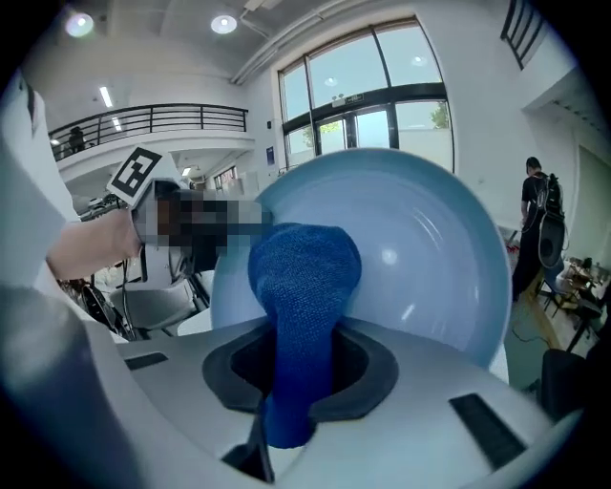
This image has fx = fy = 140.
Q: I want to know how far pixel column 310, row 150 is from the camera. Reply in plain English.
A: It's 9.6 ft away.
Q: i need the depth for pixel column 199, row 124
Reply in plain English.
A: It's roughly 8.6 ft from the lens.
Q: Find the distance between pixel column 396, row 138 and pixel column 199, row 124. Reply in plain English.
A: approx 14.7 ft
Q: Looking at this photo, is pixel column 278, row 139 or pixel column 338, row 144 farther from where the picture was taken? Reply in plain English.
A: Pixel column 278, row 139.
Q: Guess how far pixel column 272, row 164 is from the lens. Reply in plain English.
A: About 11.4 ft from the camera.
